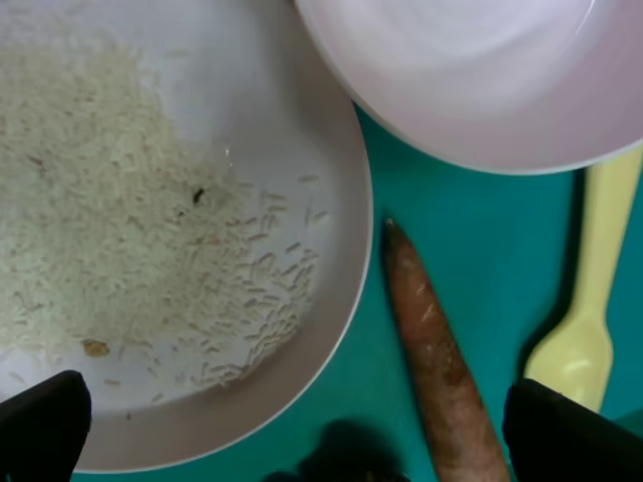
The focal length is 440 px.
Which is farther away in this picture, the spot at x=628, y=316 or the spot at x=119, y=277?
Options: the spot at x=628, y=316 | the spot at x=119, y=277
the spot at x=628, y=316
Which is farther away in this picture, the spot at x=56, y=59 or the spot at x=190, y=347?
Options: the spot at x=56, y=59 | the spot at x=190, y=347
the spot at x=190, y=347
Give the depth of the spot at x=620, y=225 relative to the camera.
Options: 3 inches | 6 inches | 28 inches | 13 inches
6 inches
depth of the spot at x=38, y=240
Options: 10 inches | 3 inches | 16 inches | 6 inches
6 inches
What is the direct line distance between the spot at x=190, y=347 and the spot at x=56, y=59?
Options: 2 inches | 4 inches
4 inches
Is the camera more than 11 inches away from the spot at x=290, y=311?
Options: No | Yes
No
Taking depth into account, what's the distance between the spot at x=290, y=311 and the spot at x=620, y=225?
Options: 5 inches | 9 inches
5 inches
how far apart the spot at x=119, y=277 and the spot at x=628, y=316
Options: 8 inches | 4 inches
8 inches
